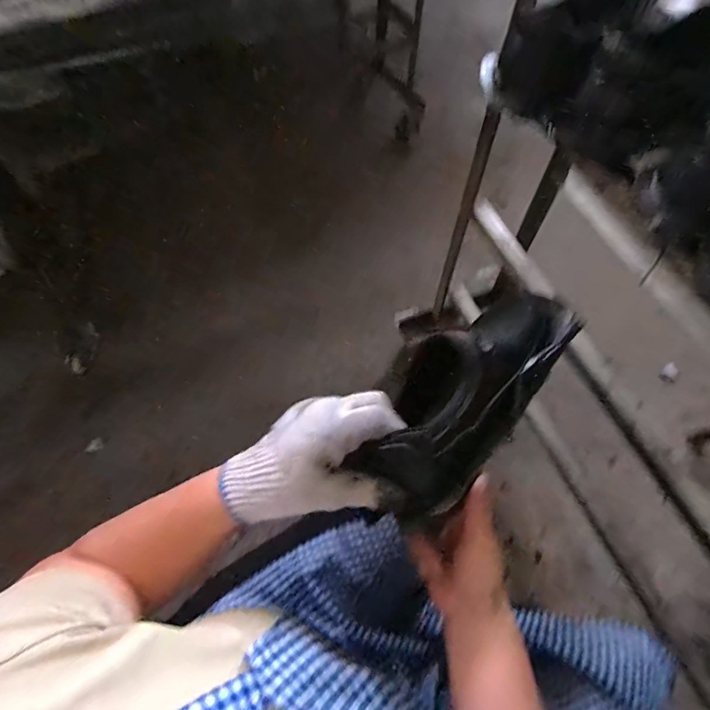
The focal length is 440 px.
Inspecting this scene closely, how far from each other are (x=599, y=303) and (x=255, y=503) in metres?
1.150

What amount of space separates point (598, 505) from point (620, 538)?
0.273 feet

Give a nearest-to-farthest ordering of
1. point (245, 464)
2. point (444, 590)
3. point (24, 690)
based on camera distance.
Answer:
point (24, 690)
point (245, 464)
point (444, 590)

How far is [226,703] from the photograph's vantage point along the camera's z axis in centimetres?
24.8

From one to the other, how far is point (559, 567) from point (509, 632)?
0.740 metres

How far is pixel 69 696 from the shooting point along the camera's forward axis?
0.218m

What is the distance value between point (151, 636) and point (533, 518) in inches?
37.57

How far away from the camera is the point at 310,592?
0.508 metres

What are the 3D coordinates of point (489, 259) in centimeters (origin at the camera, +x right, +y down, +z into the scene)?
(29.0, -20.6, 94.7)

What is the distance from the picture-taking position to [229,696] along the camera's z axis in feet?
0.827

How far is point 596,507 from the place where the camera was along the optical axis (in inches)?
42.98

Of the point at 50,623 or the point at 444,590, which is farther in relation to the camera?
the point at 444,590

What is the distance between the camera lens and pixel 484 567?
37.3 cm

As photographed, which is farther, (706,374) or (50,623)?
(706,374)

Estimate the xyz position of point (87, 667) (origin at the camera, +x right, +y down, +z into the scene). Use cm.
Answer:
(-14.4, 16.8, 23.6)

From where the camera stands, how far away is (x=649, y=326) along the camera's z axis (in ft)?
3.646

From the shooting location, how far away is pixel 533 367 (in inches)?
15.91

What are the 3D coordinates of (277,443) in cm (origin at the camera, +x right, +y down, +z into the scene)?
(-5.9, 6.8, 33.5)

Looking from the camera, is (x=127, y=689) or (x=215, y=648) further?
(x=215, y=648)

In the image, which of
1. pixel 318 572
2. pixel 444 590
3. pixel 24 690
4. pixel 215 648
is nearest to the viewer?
pixel 24 690

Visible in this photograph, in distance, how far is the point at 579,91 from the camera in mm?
453

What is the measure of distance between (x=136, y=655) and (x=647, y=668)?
54.1 centimetres

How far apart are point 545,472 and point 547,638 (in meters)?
0.518
